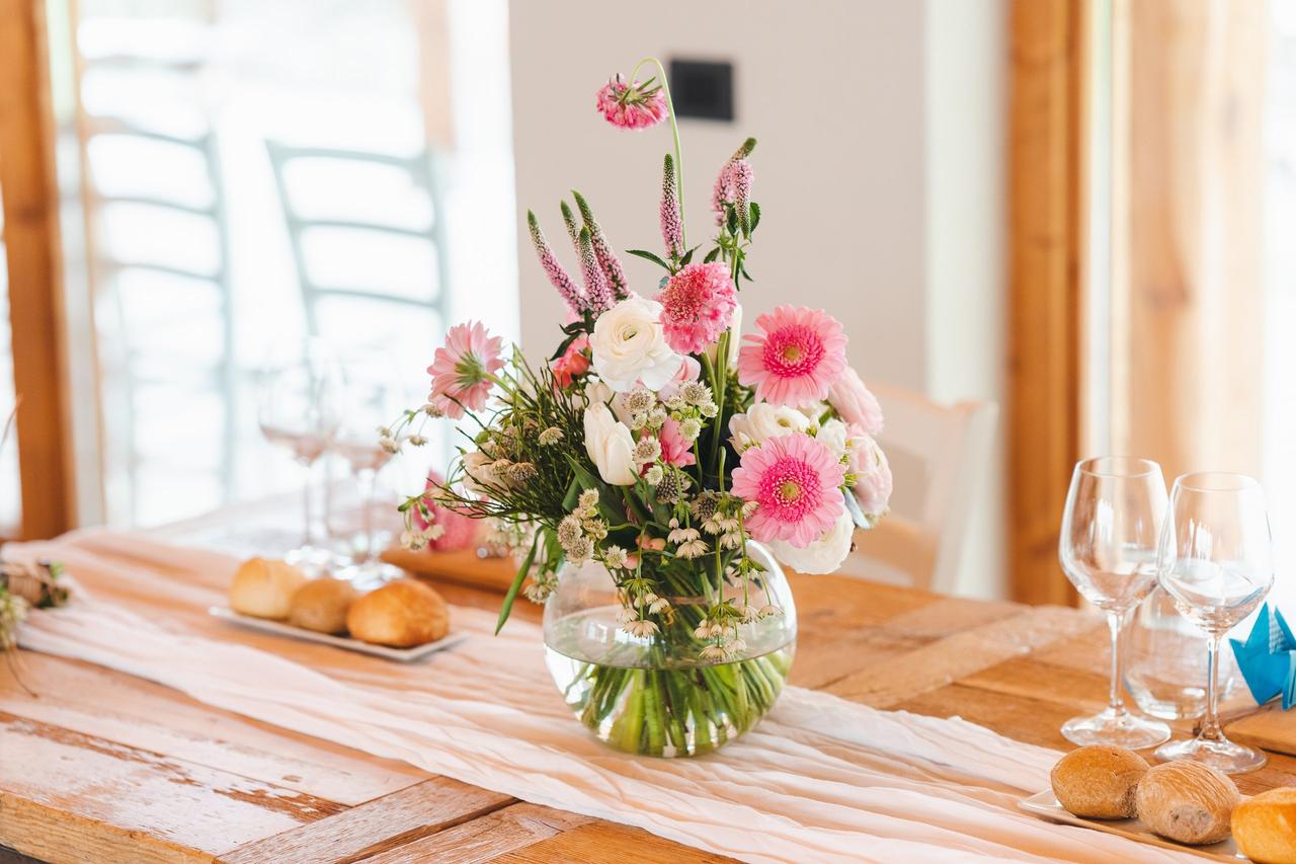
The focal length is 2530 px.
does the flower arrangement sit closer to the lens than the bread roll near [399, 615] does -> yes
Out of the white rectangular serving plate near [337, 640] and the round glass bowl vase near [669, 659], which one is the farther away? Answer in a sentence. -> Of the white rectangular serving plate near [337, 640] and the round glass bowl vase near [669, 659], the one sitting further away is the white rectangular serving plate.
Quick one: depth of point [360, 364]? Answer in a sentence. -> The scene depth at point [360, 364] is 7.5 ft.
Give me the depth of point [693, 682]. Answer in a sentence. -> Measured from the camera, point [693, 682] is 6.0 ft away.
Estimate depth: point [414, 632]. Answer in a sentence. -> From the viewpoint of this photo, point [414, 632] is 6.9 ft away.
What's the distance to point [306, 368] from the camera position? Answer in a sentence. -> The camera is separated from point [306, 368] by 7.5 ft.
